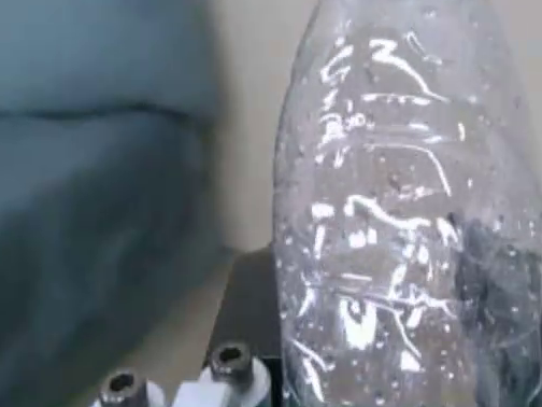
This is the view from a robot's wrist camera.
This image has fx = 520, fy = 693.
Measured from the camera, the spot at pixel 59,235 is 820 mm away.
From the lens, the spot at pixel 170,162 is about 976 mm away.
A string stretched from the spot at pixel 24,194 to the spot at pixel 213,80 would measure 343 mm.
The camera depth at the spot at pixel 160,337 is 1024 mm.
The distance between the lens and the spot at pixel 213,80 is 980 mm.
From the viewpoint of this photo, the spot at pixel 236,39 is 957 mm away.
